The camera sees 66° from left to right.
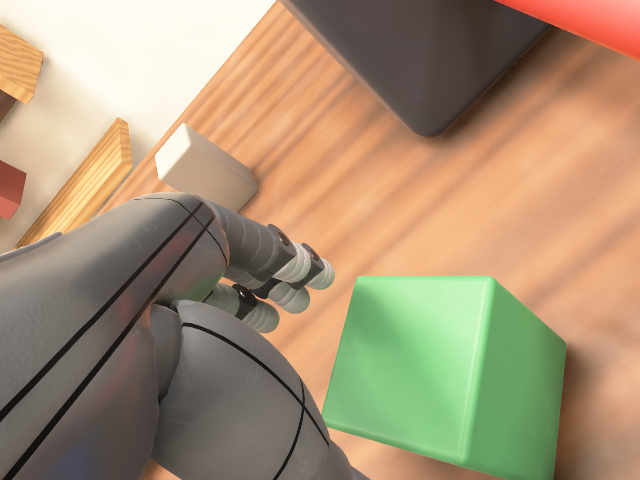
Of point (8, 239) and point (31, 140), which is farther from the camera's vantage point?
point (8, 239)

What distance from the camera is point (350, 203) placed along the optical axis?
34.1 centimetres

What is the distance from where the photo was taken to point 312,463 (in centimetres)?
8.3

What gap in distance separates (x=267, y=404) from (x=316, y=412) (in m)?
0.013

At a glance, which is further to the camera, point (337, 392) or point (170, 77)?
point (170, 77)

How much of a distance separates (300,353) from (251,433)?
0.238 meters

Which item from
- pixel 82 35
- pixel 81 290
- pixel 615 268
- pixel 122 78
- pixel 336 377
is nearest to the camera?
pixel 81 290

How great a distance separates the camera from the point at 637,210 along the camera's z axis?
8.44 inches

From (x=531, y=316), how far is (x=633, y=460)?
0.203 ft

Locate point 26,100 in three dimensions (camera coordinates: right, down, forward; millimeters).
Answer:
(-672, -319, 1137)

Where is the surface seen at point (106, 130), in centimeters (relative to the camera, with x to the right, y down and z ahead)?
(-67.3, -34.5, 156.6)

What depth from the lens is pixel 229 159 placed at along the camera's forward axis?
1.393 feet

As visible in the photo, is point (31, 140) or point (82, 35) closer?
point (82, 35)

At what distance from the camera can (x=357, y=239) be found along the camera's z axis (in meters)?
0.321

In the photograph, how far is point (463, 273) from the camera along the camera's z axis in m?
0.258

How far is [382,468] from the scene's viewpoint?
0.790 feet

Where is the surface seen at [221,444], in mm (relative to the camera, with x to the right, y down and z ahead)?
(-15, 31, 74)

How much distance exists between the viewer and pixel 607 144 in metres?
0.237

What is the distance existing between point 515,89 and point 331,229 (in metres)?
0.143

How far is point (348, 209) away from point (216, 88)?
330 mm

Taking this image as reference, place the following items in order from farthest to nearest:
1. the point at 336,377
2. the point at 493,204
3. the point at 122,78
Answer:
the point at 122,78
the point at 493,204
the point at 336,377

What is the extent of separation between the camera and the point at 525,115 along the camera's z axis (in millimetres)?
276
